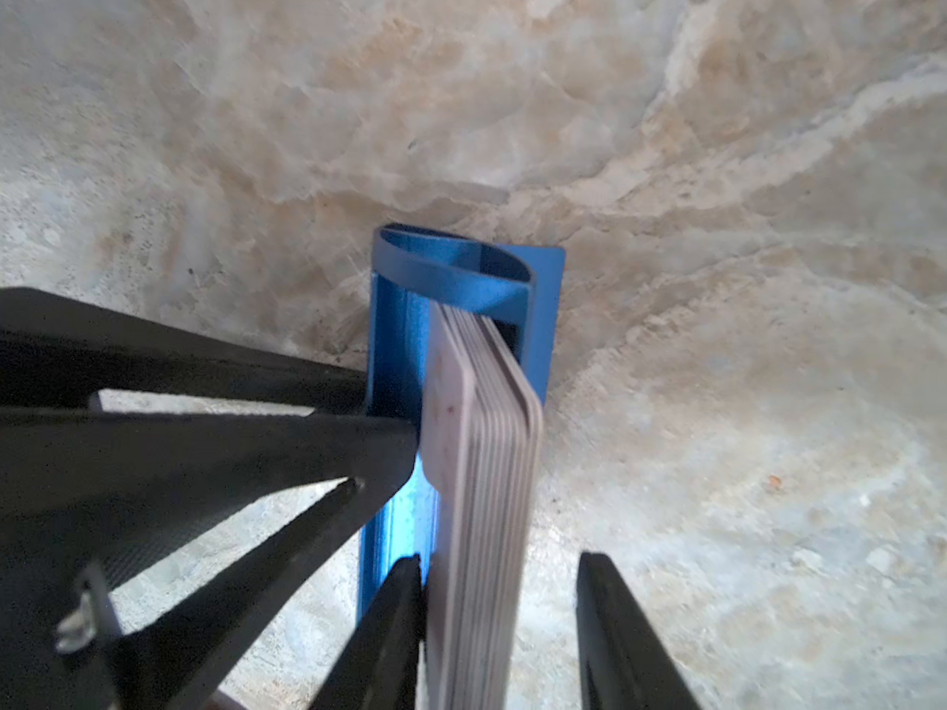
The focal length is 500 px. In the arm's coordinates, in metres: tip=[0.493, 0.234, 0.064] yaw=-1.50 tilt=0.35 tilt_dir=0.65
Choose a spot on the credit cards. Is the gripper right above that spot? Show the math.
Credit cards: pixel (489, 475)
Going straight down, the gripper lands at: (493, 588)
Error right in the image ≈ 0.003 m
Error up in the image ≈ 0.033 m
Image right, in the arm's axes = (cos(yaw), sin(yaw)) = (cos(-1.50), sin(-1.50)) = (0.071, -0.997)
Image up, in the arm's axes = (-sin(yaw), cos(yaw)) = (0.997, 0.071)
Move = error right × image right + error up × image up = 0.003 × (0.071, -0.997) + 0.033 × (0.997, 0.071) = (0.033, -0.001) m
New position = tip + move = (0.493, 0.234) + (0.033, -0.001) = (0.526, 0.233) m
Distance to move = √(0.033² + (-0.001)²) = 0.033 m
Lined up (within 0.02 m)? 0.033 ≥ 0.02, so no
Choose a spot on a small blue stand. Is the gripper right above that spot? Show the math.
Small blue stand: pixel (400, 361)
Going straight down, the gripper lands at: (493, 588)
Error right in the image ≈ -0.028 m
Error up in the image ≈ 0.032 m
Image right, in the arm's axes = (cos(yaw), sin(yaw)) = (cos(-1.50), sin(-1.50)) = (0.071, -0.997)
Image up, in the arm's axes = (-sin(yaw), cos(yaw)) = (0.997, 0.071)
Move = error right × image right + error up × image up = -0.028 × (0.071, -0.997) + 0.032 × (0.997, 0.071) = (0.030, 0.030) m
New position = tip + move = (0.493, 0.234) + (0.030, 0.030) = (0.523, 0.264) m
Distance to move = √(0.030² + 0.030²) = 0.042 m
Lined up (within 0.02 m)? 0.042 ≥ 0.02, so no
